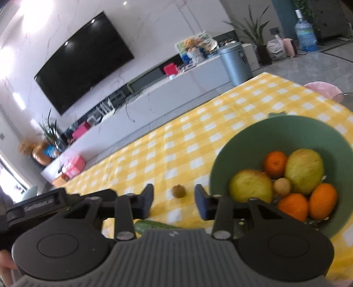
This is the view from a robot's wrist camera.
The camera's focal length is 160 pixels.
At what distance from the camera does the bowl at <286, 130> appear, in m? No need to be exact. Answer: about 0.21 meters
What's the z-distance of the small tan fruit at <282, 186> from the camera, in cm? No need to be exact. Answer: about 16 centimeters
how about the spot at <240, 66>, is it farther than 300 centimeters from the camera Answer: no
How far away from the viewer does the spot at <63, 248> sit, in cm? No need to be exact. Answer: about 4 centimeters
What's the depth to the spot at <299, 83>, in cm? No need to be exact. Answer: about 102 centimeters
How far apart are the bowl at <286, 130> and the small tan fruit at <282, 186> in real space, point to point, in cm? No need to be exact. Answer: about 9 centimeters
